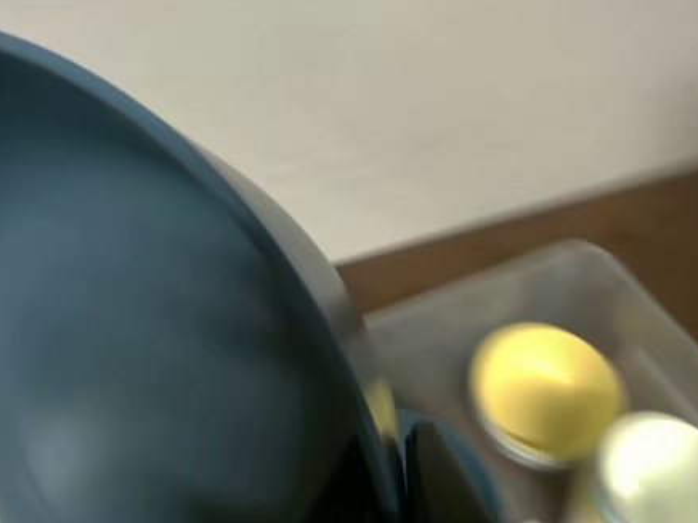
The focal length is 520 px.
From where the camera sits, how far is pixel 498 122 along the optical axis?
1.757ft

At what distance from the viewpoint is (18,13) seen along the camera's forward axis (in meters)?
0.346

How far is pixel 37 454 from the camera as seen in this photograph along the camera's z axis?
0.487 feet

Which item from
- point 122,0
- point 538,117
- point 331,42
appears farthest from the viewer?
point 538,117

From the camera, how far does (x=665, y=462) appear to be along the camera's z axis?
11.80 inches

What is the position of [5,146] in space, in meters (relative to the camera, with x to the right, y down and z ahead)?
(-0.078, -0.026, 0.123)

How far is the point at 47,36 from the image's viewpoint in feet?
1.177

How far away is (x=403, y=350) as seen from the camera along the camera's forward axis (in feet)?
1.453

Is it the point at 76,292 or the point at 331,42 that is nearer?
the point at 76,292

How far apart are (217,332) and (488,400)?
338 mm

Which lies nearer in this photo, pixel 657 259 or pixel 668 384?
pixel 668 384

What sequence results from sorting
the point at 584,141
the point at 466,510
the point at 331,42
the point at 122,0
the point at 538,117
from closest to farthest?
the point at 466,510, the point at 122,0, the point at 331,42, the point at 538,117, the point at 584,141

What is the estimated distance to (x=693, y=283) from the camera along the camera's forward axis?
57.6 centimetres

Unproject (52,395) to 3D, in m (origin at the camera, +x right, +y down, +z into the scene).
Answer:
(-0.081, 0.037, 0.147)

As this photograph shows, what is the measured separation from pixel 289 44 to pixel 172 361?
0.336m

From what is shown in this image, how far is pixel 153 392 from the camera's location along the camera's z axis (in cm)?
14.2

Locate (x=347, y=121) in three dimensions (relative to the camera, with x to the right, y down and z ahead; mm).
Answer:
(-1, -128, 478)

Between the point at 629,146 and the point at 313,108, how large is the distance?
0.424m

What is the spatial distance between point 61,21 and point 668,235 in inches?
26.20

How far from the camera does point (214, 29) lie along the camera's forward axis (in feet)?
1.271

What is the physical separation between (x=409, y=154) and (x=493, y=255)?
17.5 cm

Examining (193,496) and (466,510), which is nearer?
(466,510)

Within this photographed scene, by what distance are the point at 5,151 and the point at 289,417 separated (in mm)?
91
